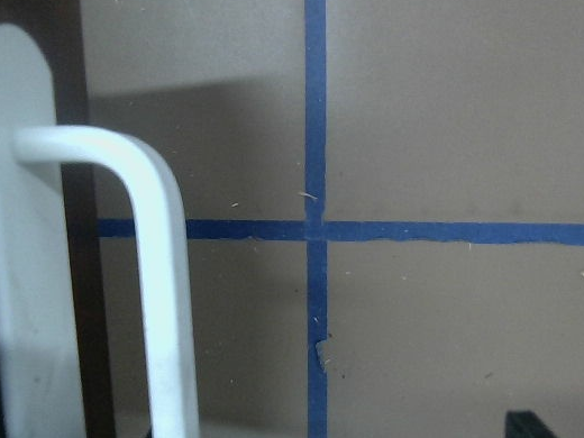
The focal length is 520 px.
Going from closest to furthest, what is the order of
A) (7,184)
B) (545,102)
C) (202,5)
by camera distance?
(7,184)
(545,102)
(202,5)

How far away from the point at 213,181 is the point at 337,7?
101 millimetres

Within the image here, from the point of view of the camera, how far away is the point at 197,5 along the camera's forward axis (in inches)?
10.00

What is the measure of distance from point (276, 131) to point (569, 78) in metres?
0.134

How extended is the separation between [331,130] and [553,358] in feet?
0.489

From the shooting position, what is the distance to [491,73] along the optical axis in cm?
23.3

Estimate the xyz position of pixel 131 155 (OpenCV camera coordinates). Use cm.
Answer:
(-3.8, -1.5, 12.4)

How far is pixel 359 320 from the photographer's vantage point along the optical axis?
252mm

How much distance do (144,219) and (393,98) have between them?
154 mm

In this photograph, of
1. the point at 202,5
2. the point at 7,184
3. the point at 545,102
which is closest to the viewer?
the point at 7,184

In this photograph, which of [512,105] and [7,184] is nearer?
[7,184]

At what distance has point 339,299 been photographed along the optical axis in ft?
0.830

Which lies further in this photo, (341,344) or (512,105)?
(341,344)

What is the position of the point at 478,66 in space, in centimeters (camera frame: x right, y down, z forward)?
(8.4, -6.9, 23.3)

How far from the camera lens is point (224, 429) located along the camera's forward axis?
0.269 m

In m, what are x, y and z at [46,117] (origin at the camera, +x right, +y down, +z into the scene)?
(-0.062, -0.026, 0.134)

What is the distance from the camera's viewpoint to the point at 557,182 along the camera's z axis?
231mm

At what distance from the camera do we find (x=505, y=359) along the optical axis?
0.241 m

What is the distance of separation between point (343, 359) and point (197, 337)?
76mm

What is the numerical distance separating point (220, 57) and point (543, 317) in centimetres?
19.6

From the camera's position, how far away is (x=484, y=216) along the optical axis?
23.8 centimetres

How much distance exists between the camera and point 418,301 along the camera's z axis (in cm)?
24.6
